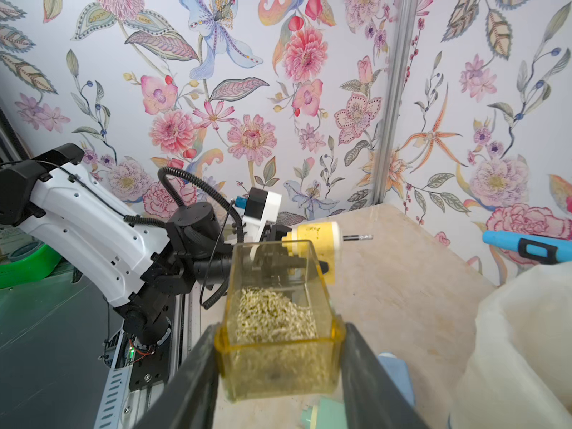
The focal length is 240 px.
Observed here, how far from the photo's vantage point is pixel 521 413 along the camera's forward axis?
0.628 feet

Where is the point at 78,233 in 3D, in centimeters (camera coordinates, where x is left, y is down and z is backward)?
(28.6, 2.4, -32.2)

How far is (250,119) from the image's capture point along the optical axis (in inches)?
27.64

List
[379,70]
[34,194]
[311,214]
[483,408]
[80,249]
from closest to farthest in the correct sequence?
[483,408], [34,194], [80,249], [379,70], [311,214]

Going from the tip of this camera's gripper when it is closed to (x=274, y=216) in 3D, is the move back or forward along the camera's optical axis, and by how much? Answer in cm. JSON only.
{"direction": "forward", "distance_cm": 21.8}

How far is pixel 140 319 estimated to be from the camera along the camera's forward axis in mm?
441

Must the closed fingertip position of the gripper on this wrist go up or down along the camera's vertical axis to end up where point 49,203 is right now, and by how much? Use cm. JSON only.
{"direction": "up", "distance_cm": 6.0}

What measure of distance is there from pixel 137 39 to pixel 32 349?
70.5 centimetres

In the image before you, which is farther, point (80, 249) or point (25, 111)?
point (25, 111)

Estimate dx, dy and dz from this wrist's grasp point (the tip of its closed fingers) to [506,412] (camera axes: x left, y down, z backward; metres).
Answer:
(-0.183, 0.104, -0.112)

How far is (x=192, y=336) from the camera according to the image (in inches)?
21.45

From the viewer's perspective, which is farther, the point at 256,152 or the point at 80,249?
the point at 256,152

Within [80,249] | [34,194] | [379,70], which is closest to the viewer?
[34,194]

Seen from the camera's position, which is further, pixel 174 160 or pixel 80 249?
pixel 174 160

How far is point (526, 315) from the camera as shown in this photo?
0.231 meters

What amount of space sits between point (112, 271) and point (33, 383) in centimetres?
35.1

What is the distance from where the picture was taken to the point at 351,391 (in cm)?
8.4

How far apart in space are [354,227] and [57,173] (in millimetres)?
756

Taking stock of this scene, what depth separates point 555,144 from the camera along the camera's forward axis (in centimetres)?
44.9

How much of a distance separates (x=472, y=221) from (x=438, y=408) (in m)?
0.416

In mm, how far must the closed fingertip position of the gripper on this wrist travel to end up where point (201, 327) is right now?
540

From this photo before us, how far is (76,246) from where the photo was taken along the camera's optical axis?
0.332 m

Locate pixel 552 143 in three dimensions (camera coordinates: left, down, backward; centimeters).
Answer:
(-49.1, -12.2, -45.4)

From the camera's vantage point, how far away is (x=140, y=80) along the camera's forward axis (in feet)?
1.903

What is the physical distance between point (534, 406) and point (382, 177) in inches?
30.83

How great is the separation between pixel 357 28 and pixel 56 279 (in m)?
1.107

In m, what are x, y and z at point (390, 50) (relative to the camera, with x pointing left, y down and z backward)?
(-0.316, -0.463, -0.721)
